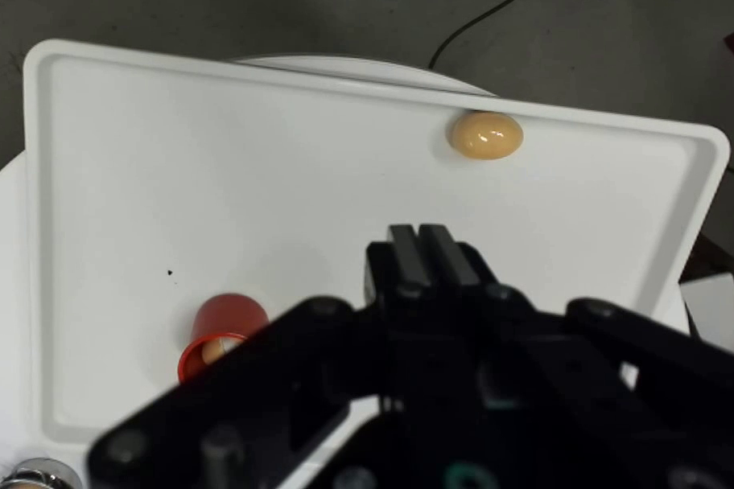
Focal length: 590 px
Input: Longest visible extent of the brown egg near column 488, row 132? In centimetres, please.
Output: Around 6.4cm.
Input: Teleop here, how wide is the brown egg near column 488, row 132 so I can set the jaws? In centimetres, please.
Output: Around 4.4cm.
